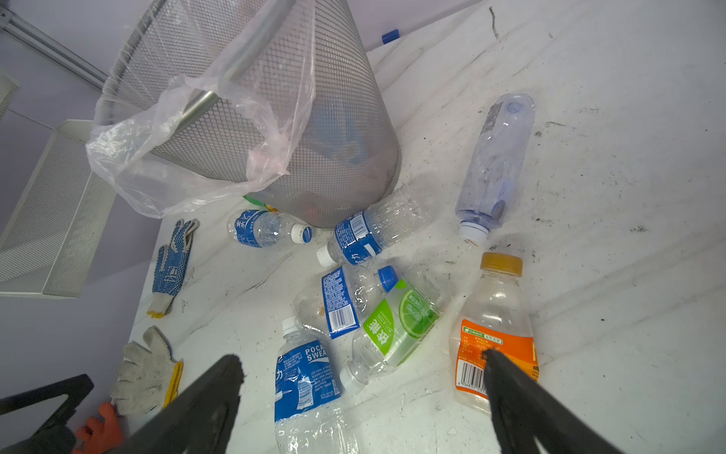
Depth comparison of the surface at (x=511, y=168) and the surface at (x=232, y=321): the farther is the surface at (x=232, y=321).
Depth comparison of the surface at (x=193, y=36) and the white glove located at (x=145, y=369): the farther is the white glove located at (x=145, y=369).
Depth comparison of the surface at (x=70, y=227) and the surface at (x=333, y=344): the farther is the surface at (x=70, y=227).
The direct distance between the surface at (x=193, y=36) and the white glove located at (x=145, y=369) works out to 23.1 inches.
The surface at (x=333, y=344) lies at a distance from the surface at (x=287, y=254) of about 6.8 inches.
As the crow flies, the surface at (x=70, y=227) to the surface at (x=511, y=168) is 27.7 inches.
